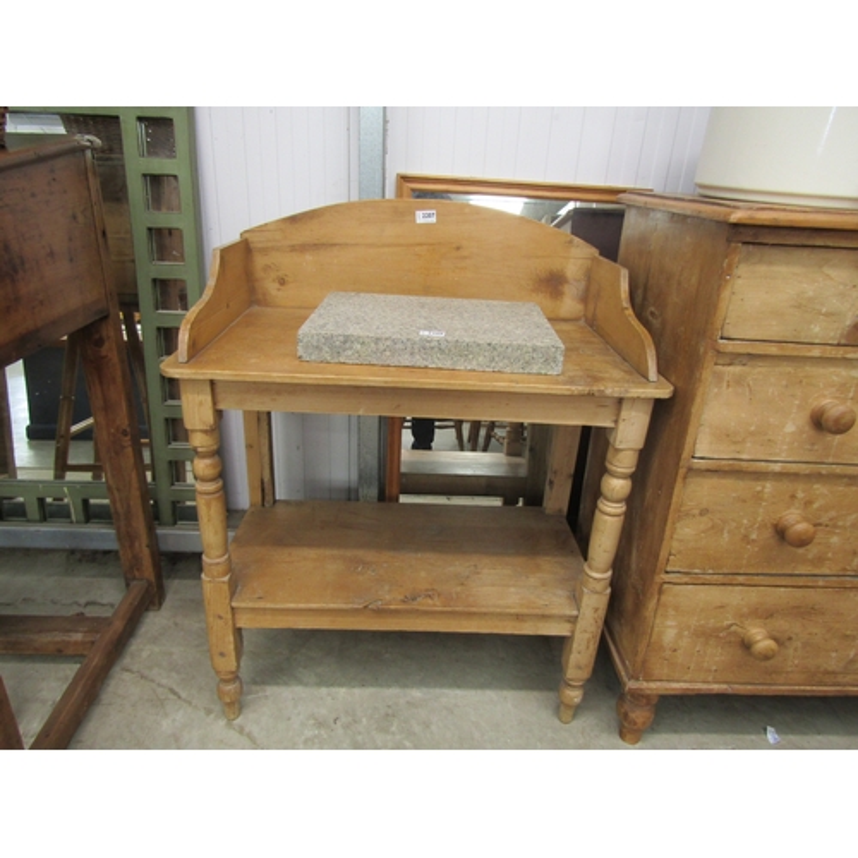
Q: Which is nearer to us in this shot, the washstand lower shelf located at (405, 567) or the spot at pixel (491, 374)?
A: the spot at pixel (491, 374)
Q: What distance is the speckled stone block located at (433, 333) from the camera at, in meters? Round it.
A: approx. 1.26 m
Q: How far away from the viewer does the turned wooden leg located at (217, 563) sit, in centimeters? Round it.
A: approx. 136 cm
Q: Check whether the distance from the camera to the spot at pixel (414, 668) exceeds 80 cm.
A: yes
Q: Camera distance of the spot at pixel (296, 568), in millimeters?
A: approx. 1479 mm
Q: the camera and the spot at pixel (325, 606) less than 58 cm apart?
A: no
